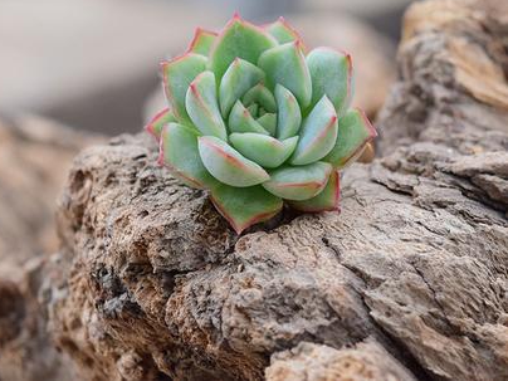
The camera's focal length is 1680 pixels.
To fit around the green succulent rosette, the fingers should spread 5.7 cm.
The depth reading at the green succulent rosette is 46.4 cm.
